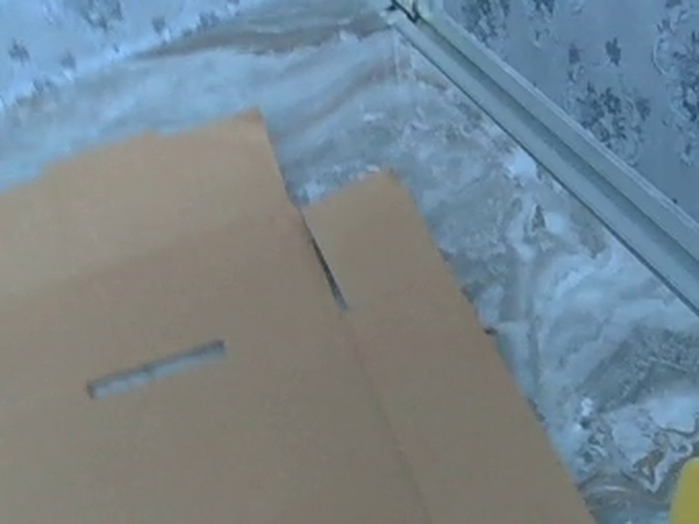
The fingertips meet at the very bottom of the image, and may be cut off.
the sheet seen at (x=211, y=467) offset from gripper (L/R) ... Left by 0.024 m.
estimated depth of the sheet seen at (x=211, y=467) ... 0.299 m.
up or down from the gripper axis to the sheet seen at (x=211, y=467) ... Down.
